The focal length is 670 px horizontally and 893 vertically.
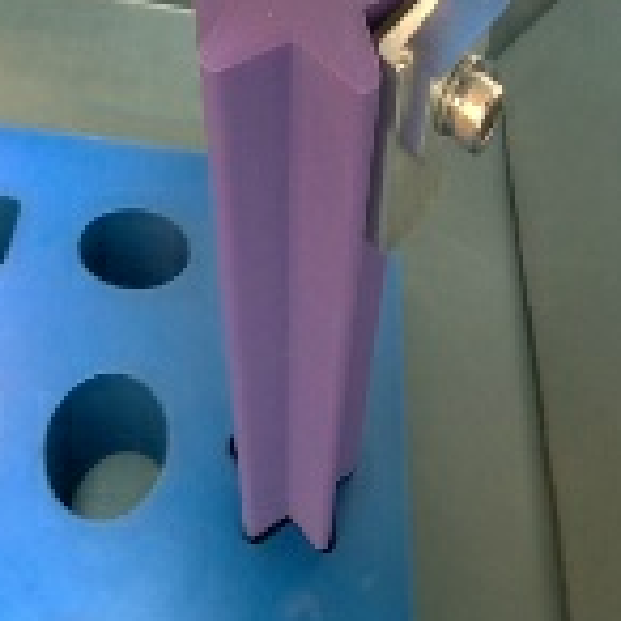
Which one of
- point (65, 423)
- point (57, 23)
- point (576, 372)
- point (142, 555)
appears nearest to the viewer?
point (142, 555)

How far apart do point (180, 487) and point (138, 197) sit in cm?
10.3

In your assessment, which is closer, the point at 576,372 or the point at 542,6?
the point at 576,372

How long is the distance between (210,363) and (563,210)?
20.1cm

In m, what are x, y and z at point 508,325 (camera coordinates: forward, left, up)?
(0.344, -0.102, -0.006)

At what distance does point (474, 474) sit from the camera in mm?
305

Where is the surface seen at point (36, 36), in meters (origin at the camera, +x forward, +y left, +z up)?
(0.401, 0.169, 0.127)

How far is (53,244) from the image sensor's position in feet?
0.884

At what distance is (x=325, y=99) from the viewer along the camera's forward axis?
11.3 cm

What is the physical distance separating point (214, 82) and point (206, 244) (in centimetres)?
17.2

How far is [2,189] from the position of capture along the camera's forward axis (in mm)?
279

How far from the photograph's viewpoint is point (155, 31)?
413 millimetres

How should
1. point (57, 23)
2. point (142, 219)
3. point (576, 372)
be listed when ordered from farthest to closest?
point (57, 23) → point (576, 372) → point (142, 219)

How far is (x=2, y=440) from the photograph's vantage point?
0.231 meters

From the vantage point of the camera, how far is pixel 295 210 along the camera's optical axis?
13.1 cm

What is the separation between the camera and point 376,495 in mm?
240

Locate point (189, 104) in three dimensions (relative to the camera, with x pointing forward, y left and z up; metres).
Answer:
(0.388, 0.072, 0.091)

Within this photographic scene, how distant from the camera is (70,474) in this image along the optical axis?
0.865 ft

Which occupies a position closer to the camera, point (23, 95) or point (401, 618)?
point (401, 618)

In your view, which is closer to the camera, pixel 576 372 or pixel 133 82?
pixel 576 372

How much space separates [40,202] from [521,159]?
0.260m

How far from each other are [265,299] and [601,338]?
21.6 centimetres

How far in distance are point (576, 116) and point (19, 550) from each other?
12.31 inches
